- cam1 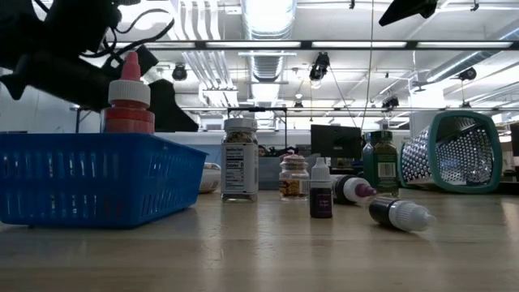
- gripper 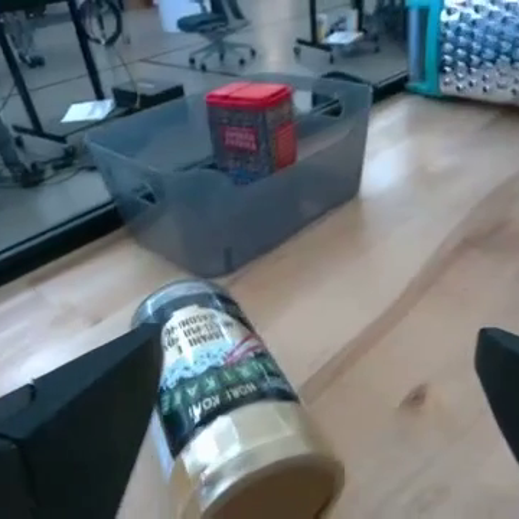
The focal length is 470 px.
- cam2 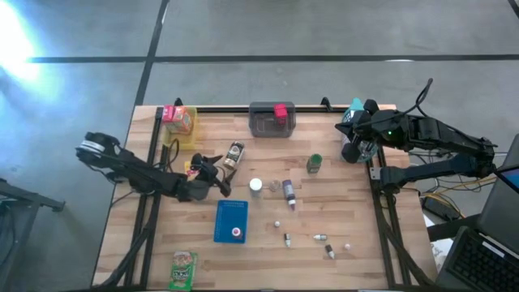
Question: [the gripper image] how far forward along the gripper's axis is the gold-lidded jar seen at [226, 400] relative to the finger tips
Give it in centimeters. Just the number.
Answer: 3.9

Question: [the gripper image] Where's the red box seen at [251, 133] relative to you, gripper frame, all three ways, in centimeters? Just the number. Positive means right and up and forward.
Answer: [-3.4, 2.6, 29.4]

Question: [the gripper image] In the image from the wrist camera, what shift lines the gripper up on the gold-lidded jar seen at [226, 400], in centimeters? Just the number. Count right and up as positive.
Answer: [-2.9, -4.4]

